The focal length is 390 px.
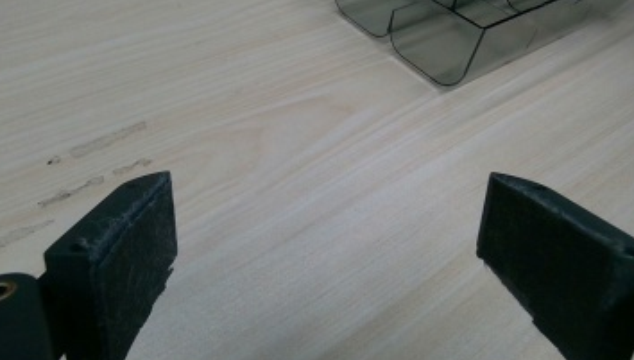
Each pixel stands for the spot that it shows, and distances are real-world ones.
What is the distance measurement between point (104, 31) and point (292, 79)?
138mm

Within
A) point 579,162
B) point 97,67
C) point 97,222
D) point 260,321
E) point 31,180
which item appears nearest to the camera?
point 97,222

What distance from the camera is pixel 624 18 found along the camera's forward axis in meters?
0.307

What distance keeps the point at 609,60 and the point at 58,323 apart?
13.22 inches

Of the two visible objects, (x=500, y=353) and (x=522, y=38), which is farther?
(x=522, y=38)

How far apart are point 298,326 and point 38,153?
156 mm

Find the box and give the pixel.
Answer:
[468,15]

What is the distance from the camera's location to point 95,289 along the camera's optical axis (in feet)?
0.201

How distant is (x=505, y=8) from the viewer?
0.301 m

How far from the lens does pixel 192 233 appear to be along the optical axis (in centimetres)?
16.9

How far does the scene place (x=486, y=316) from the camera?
15.7cm

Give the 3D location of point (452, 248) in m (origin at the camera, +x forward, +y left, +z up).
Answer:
(0.174, -0.059, -0.030)

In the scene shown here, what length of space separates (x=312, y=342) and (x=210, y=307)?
4.2 cm

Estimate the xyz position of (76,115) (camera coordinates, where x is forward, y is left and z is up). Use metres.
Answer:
(0.206, 0.134, 0.036)

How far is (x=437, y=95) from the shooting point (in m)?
0.236

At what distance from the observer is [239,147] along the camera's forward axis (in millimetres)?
201

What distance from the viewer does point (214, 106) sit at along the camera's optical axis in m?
0.218

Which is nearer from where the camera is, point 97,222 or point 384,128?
point 97,222
